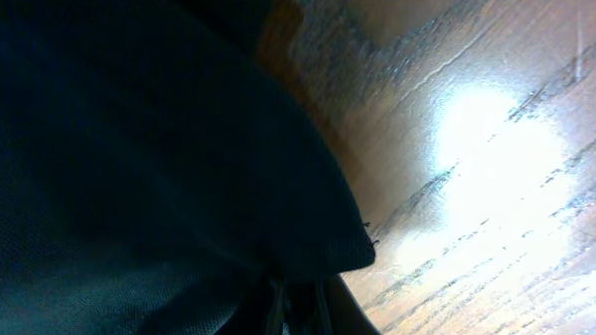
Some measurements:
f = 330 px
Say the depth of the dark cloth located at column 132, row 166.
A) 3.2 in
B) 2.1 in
A
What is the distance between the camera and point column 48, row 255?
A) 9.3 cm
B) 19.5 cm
A
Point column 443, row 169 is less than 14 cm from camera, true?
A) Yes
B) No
A
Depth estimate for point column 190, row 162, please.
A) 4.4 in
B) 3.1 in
B
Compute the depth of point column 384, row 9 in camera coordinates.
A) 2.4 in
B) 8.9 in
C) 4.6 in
A
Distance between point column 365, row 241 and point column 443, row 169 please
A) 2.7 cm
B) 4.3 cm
A
